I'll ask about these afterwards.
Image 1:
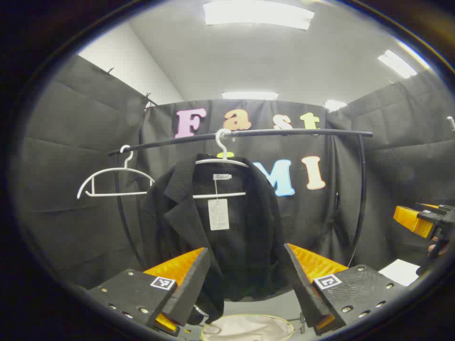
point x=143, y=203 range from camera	26.9 centimetres.
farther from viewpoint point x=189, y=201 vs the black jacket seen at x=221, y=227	The black jacket seen at x=221, y=227.
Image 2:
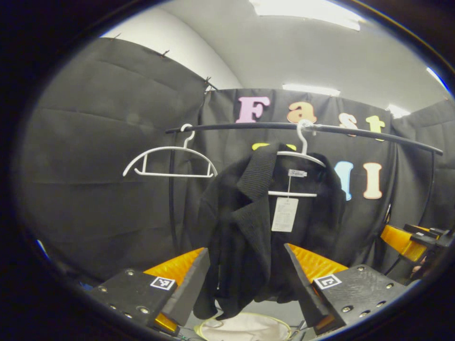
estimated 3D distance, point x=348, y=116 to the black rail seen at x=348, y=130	98.3 centimetres.
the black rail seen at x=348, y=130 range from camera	25.8 centimetres.
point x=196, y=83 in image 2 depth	126.6 centimetres.
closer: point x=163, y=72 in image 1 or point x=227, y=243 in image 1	Point x=227, y=243 in image 1.
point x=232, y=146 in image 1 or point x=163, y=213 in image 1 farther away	Point x=232, y=146 in image 1.
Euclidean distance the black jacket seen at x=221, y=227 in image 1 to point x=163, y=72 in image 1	288.7 centimetres.
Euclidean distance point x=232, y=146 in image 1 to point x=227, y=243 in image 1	87.2 centimetres.
